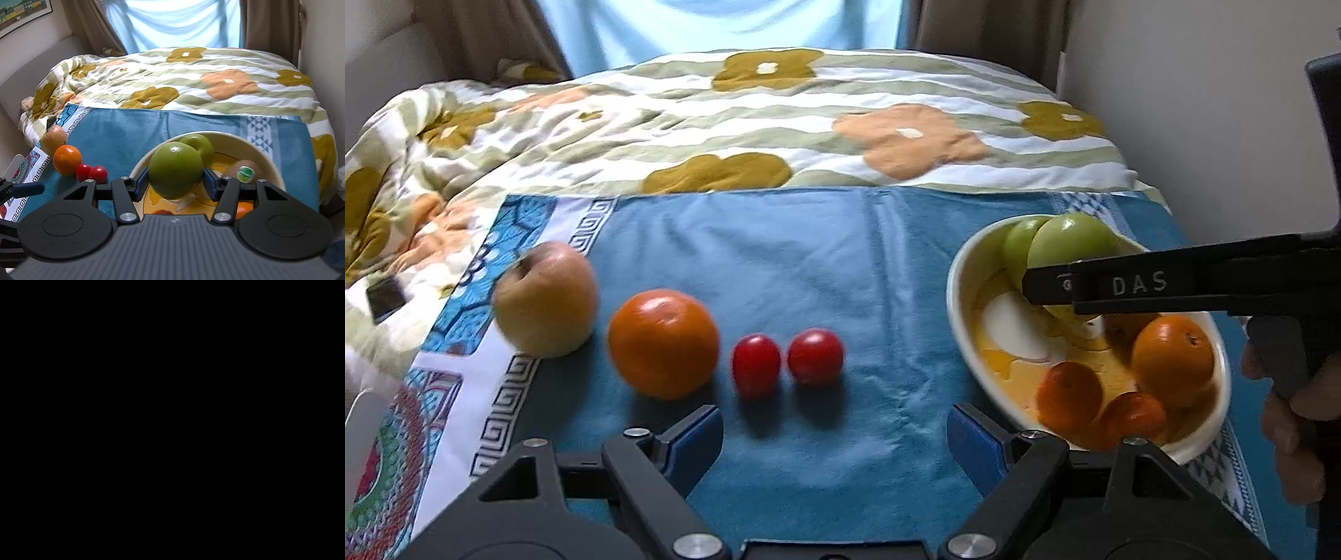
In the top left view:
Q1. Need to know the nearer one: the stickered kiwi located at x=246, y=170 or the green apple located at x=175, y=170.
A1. the green apple

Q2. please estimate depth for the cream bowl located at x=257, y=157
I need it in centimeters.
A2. about 20.0 centimeters

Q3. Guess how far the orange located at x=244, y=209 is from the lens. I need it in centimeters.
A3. about 12.6 centimeters

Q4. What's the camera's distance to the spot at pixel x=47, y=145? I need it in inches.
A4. about 10.7 inches

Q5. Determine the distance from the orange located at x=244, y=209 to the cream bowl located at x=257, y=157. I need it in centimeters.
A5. about 9.6 centimeters

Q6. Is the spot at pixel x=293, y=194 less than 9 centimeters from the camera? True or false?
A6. false

